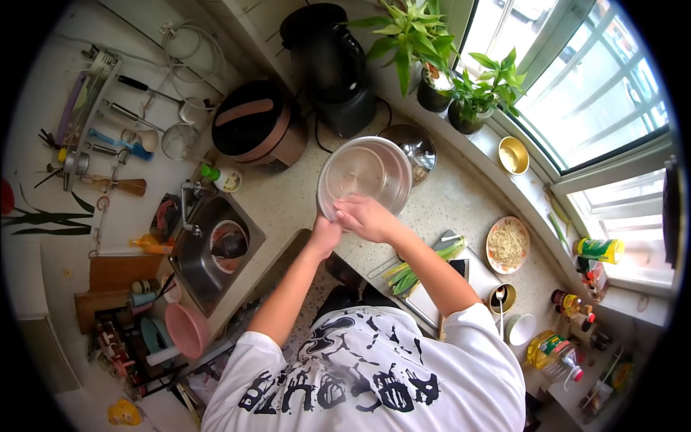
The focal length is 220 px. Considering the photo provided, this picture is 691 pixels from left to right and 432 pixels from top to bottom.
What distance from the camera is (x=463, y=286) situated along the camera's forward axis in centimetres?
36.5

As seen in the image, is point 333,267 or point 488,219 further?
point 333,267

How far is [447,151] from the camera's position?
0.679 metres

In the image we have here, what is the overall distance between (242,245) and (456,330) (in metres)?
0.927

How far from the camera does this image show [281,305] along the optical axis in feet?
1.340

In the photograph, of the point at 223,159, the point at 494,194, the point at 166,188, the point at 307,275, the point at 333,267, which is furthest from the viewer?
the point at 333,267

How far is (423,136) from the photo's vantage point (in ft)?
2.257

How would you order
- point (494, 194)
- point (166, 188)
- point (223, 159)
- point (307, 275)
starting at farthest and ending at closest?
point (223, 159), point (166, 188), point (494, 194), point (307, 275)

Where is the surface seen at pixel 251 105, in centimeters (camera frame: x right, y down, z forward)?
(-26.1, -31.4, 57.3)

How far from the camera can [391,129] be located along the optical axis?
720 mm

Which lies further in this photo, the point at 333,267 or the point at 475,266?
the point at 333,267

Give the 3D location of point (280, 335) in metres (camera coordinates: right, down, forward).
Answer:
(-0.119, 0.253, 0.392)

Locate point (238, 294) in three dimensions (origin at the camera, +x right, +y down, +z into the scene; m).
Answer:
(-0.424, 0.350, 0.821)

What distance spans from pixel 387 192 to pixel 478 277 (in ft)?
1.544

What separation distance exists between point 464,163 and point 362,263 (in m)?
0.491

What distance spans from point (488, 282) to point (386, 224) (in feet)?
1.745

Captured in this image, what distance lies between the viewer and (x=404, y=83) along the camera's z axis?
383mm

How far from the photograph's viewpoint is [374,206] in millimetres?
452

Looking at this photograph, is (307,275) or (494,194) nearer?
(307,275)

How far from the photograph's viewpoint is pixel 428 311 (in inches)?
27.13

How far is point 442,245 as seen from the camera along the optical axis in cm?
66.8

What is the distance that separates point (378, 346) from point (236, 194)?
31.71 inches

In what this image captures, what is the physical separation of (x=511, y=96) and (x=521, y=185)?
12.27 inches
